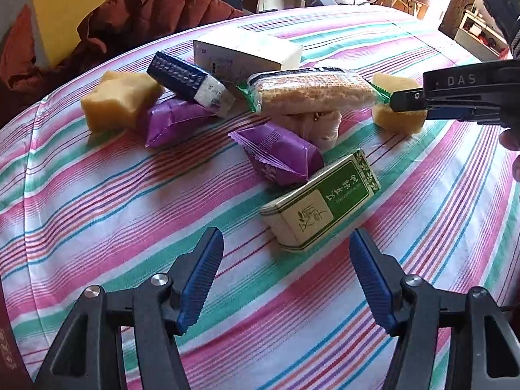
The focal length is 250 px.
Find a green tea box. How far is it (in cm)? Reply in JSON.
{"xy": [320, 202], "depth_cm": 13.1}
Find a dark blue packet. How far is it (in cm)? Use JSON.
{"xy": [189, 82], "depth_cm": 16.5}
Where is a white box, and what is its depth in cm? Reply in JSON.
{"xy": [247, 52], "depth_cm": 19.2}
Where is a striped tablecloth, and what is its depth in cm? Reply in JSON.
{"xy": [92, 206], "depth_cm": 14.0}
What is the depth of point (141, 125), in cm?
18.1
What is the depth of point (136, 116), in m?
0.18
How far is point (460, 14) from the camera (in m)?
1.64
